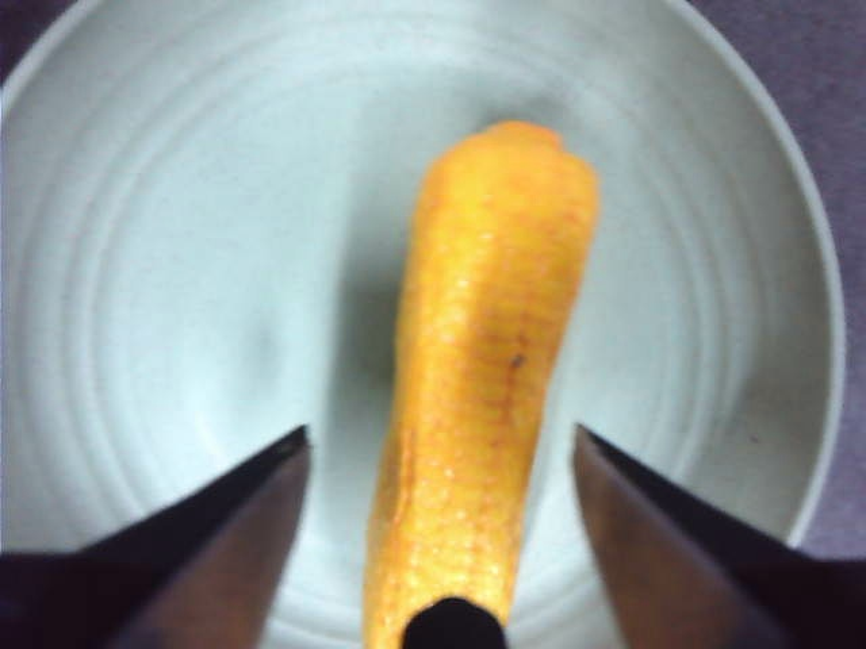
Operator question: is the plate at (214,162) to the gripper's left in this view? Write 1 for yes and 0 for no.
1

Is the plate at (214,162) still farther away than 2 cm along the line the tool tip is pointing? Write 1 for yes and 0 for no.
1

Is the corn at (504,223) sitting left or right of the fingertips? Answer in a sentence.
Measured against the claw, the corn at (504,223) lies right.

